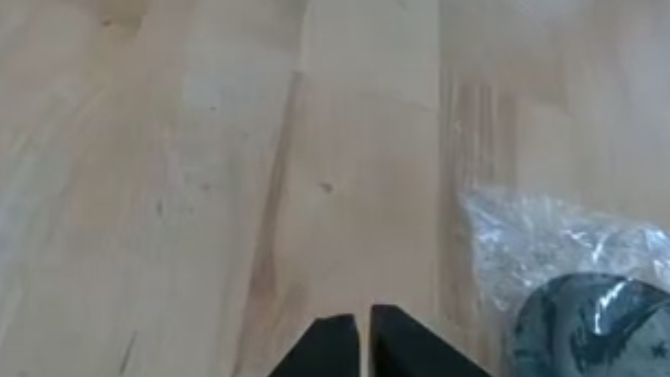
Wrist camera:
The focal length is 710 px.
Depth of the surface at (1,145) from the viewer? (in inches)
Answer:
~6.4 in
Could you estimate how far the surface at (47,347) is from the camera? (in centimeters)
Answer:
~13.8 cm
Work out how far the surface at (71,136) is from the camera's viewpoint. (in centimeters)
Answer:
~17.1 cm
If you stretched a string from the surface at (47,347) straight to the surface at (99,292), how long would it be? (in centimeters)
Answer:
~1.6 cm
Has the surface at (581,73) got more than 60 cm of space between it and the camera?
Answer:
No
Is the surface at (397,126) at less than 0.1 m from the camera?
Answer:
No
